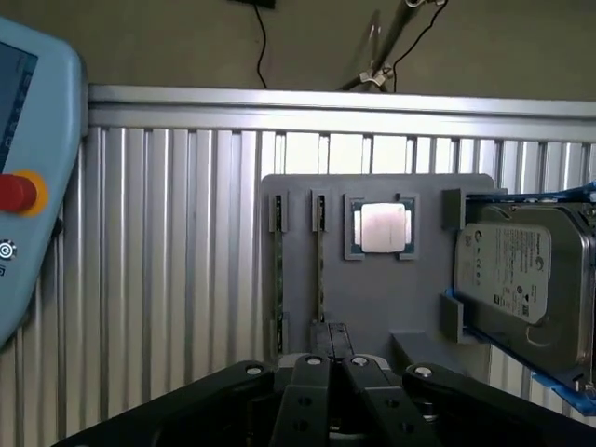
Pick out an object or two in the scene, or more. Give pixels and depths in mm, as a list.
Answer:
- pendant [33,168]: 287 mm
- green card [277,270]: 319 mm
- ram [318,262]: 324 mm
- hard drive [517,270]: 236 mm
- grey holder [428,199]: 326 mm
- bench [169,262]: 336 mm

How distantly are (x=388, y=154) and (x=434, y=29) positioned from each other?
41.02 inches

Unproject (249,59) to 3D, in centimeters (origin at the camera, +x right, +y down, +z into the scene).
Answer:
(-15.0, -52.8, 114.1)

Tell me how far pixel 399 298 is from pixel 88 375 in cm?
29.9

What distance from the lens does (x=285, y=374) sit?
0.107 m

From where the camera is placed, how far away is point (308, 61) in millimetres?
1139

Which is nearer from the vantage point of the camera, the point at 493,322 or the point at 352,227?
the point at 493,322

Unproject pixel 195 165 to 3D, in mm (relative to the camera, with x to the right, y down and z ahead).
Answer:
(-93, -57, 334)

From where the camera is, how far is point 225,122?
329 millimetres

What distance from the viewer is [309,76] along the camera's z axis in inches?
44.89

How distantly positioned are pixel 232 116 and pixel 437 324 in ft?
0.868

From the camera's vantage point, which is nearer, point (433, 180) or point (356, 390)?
point (356, 390)

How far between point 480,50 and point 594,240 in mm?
1196

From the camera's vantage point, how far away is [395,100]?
12.91 inches

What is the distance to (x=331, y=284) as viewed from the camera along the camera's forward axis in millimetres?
330

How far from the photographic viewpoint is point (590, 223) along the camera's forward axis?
0.182 metres

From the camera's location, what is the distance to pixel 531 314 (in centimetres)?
22.2

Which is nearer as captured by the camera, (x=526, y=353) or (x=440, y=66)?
(x=526, y=353)
